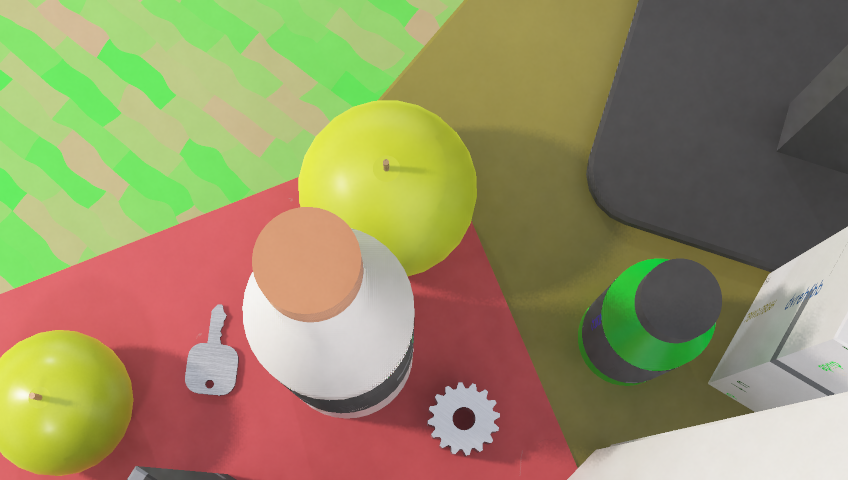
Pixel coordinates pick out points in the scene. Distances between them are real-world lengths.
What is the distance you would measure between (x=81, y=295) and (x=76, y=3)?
772 millimetres

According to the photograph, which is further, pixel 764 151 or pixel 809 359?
pixel 764 151

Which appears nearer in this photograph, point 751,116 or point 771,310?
point 771,310

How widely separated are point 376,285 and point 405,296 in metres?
0.028

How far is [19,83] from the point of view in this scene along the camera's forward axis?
1.242 meters

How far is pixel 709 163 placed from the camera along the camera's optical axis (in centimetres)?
57.3

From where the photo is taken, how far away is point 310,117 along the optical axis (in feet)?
4.064

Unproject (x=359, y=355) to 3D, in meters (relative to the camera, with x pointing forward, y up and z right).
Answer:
(0.401, -0.038, -0.021)

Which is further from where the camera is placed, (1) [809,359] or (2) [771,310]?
(2) [771,310]

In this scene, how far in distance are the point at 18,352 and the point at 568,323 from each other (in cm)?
24.3

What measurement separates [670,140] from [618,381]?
117 millimetres

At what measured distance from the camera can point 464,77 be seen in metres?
0.590

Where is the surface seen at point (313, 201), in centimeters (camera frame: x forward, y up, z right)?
(51.7, 1.6, -4.7)

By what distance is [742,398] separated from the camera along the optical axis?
0.548m

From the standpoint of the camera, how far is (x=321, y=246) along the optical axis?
336 mm

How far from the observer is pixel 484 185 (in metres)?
0.579

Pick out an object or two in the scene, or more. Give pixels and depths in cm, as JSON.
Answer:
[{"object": "key", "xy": [212, 361], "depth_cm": 55.7}]

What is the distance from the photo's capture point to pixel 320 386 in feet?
1.359
